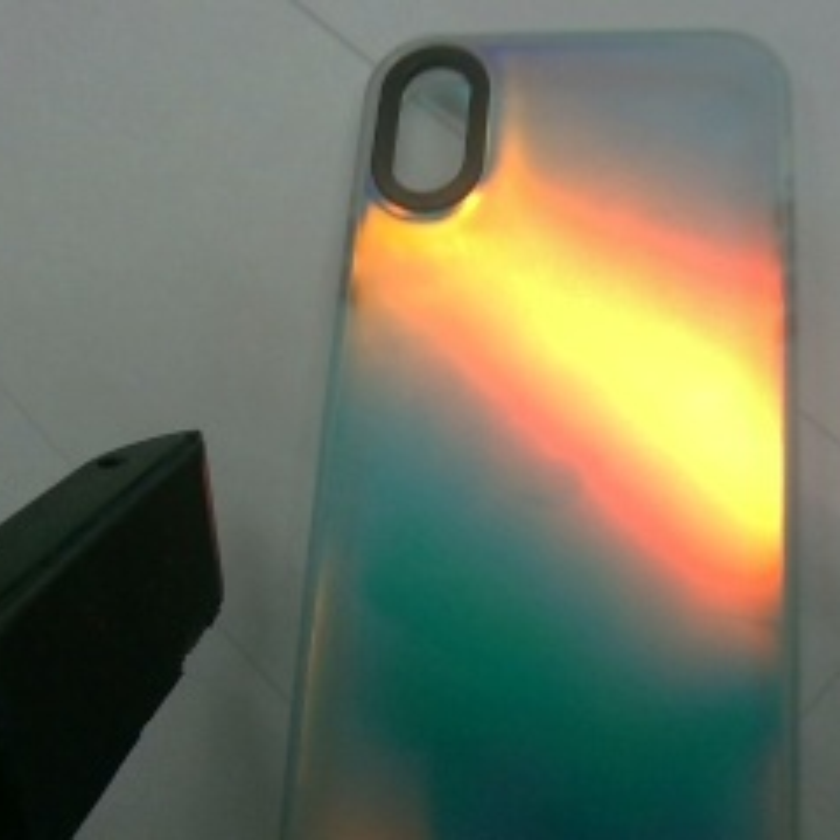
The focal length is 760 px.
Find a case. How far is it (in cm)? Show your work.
Position in the image: (568, 456)
Opposite edges: (323, 435), (789, 435)
Apparent size = 789 - 323 = 466 px
Physical size: about 7.8 cm
Distance = focal length * physical size / apparent size = 760 * 7.8 / 466 = 12.7 cm
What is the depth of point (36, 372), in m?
0.138
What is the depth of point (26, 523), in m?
0.069
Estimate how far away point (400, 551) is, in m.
0.126
